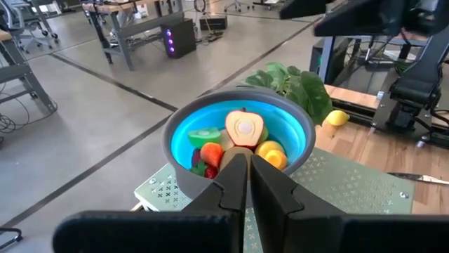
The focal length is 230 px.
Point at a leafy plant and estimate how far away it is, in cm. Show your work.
Pixel: (298, 85)
Opposite edges: (266, 70), (332, 108)
Apparent size = sqrt((332 - 266)^2 + (108 - 70)^2) = 76 px
Real size: about 15.1 cm
Distance = focal length * real size / apparent size = 230 * 15.1 / 76 = 45.7 cm
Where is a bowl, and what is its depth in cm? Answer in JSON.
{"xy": [287, 121], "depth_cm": 33.8}
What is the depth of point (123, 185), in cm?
162.8
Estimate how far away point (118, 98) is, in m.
2.692
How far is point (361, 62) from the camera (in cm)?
245.5
